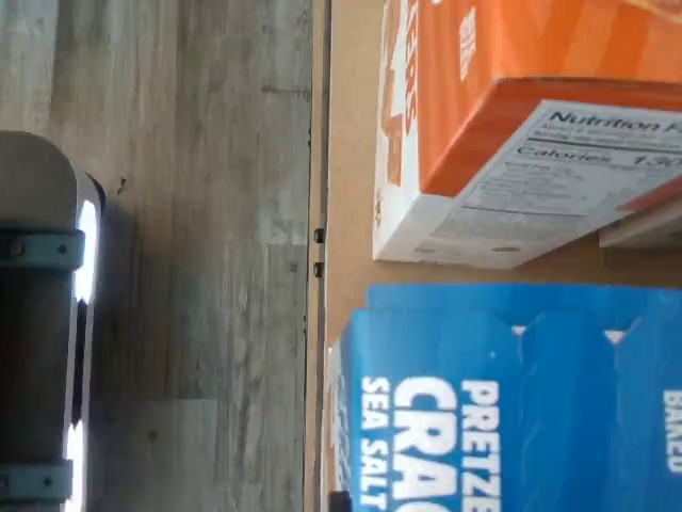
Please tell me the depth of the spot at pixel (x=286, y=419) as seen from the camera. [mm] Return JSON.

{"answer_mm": 1002}

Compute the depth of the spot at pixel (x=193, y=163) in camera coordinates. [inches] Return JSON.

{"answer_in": 41.6}

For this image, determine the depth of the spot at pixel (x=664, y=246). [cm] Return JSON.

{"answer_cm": 32.6}

